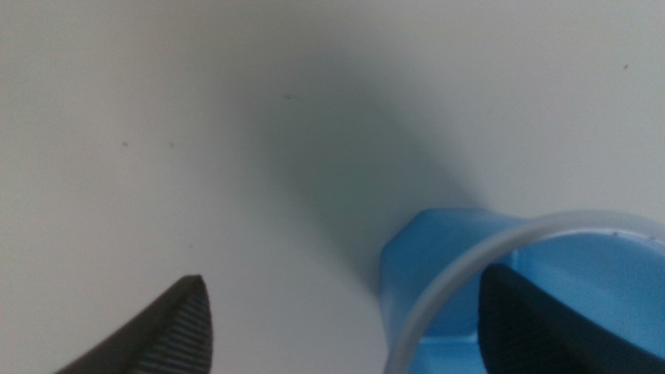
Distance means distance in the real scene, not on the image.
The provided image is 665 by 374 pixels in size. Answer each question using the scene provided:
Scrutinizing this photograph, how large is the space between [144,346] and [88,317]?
0.292 feet

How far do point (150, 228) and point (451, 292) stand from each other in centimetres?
10.2

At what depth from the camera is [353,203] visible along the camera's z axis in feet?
0.526

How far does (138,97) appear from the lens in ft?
0.499

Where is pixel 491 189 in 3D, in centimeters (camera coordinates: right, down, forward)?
(5.4, 0.0, 16.4)

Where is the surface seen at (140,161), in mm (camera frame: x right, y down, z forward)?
(-64, -9, 154)

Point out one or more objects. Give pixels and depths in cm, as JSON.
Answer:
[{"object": "cup", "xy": [436, 259], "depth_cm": 15.4}]

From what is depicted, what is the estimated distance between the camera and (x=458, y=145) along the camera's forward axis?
0.161m

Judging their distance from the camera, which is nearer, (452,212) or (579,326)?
(579,326)

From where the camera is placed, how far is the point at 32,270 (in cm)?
15.4

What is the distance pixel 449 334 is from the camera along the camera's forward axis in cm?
15.8

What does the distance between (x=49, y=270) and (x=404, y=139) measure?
125 millimetres

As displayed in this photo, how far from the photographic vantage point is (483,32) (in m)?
0.159

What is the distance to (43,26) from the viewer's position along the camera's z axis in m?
0.148

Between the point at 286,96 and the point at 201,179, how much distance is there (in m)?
0.039

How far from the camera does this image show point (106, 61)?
15.0 centimetres
